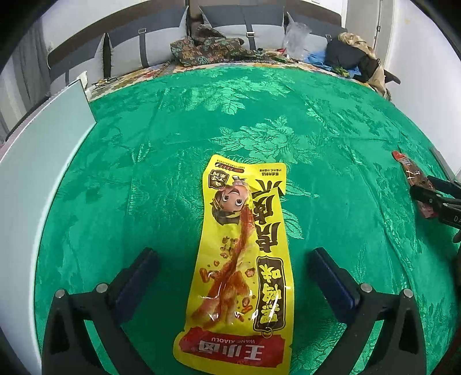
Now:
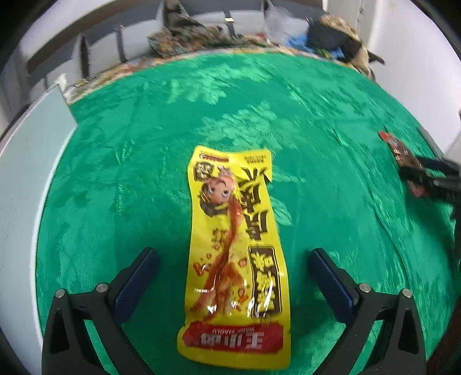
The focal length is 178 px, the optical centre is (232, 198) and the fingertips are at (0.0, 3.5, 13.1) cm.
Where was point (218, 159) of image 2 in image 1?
[233, 169]
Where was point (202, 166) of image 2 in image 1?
[217, 174]
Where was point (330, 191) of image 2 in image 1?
[342, 207]
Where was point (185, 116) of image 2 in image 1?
[203, 124]
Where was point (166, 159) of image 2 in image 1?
[181, 164]
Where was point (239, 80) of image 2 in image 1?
[258, 92]
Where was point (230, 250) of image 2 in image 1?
[239, 259]
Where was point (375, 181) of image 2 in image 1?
[387, 200]
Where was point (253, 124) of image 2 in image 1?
[270, 137]
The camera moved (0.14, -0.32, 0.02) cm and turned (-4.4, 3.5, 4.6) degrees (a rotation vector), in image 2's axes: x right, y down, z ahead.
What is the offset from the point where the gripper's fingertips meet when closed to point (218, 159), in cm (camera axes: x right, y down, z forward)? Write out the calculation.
Match in image 1: (233, 169)
Lens distortion: small
With the camera's turn undone = (233, 169) rotated by (4.4, -3.5, -4.6) degrees = (219, 155)
Disparity in y = 155 - 159 = -4 px, too small to triangulate
Estimated depth ≈ 15.5 cm
Right of the camera = (x - centre x) * depth / focal length = (218 - 232) * 15.5 / 178 = -1.2 cm
Down from the camera = (y - centre y) * depth / focal length = (159 - 198) * 15.5 / 178 = -3.4 cm
From the fingertips = (right, down, depth) - fingertips = (-1.2, -3.4, 15.5) - (0.0, 3.5, 13.1) = (-1.2, -6.9, 2.4) cm
Is that point where the fingertips would close? no
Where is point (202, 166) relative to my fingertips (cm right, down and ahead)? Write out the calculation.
Match in image 1: (217, 174)
Lens distortion: small
With the camera's turn undone = (217, 174) rotated by (4.4, -3.5, -4.6) degrees = (203, 161)
Disparity in y = 161 - 166 = -5 px, too small to triangulate
Estimated depth ≈ 15.0 cm
Right of the camera = (x - centre x) * depth / focal length = (202 - 232) * 15.0 / 178 = -2.5 cm
Down from the camera = (y - centre y) * depth / focal length = (166 - 198) * 15.0 / 178 = -2.7 cm
From the fingertips = (right, down, depth) - fingertips = (-2.5, -2.7, 15.0) - (0.0, 3.5, 13.1) = (-2.5, -6.2, 1.9) cm
Is that point where the fingertips would close? no
